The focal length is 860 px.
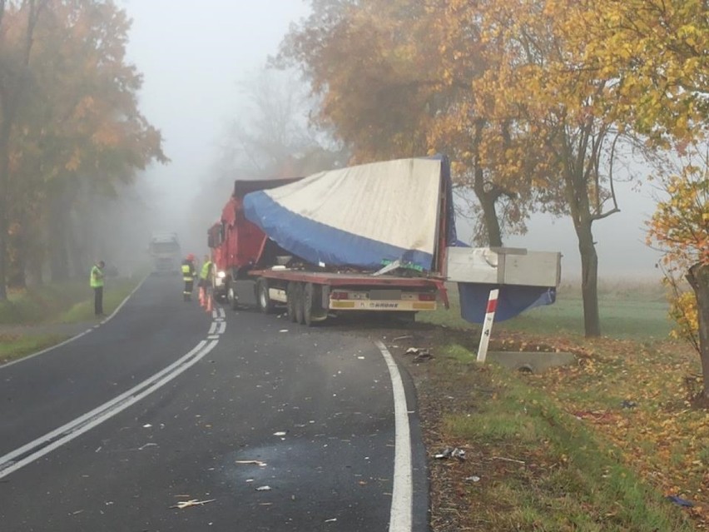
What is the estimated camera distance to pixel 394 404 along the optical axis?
9.45 m

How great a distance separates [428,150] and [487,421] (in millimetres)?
15930

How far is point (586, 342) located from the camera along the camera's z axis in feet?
66.6

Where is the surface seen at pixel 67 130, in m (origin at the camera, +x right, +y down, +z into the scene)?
(-11.98, -5.67, 35.88)

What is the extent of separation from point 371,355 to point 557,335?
9.47 meters

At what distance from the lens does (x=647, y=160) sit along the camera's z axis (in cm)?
2131

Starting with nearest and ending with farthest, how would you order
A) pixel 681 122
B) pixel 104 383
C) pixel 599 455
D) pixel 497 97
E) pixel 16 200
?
1. pixel 599 455
2. pixel 681 122
3. pixel 104 383
4. pixel 497 97
5. pixel 16 200

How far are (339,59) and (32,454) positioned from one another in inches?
766

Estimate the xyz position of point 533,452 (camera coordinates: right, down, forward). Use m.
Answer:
(1.51, 1.57, 7.21)

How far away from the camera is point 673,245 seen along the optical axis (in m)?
9.84

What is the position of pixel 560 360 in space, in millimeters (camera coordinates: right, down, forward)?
(3607, 1647, 15031)

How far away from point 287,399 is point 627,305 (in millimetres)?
30929

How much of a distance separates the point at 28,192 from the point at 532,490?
32.8m

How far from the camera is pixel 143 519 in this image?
18.4 feet

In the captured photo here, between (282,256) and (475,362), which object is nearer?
(475,362)

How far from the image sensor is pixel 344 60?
25219 millimetres

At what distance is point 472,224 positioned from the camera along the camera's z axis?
3055cm

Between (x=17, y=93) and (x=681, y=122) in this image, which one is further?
(x=17, y=93)

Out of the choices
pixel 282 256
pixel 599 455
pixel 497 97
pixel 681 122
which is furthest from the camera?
pixel 282 256

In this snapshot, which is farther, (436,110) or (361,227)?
(436,110)

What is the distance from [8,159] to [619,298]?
1158 inches

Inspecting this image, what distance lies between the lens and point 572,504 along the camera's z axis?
5.64m

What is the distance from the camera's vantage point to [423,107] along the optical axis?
80.4 ft
